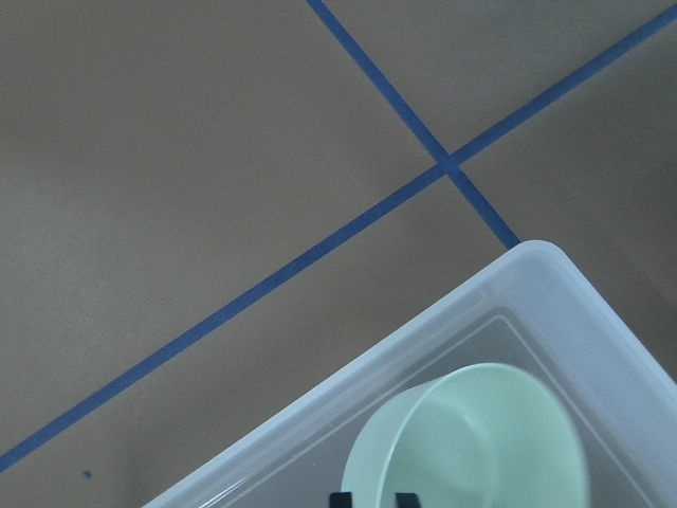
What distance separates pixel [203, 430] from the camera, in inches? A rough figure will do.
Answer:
around 12 inches
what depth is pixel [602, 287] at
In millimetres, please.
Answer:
around 301 millimetres
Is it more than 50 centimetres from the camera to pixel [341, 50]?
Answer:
no
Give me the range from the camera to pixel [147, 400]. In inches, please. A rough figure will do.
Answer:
around 13 inches
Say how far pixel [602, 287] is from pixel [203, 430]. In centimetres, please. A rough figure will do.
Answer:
around 26 centimetres
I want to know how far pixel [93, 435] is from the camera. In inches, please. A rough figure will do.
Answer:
around 13 inches
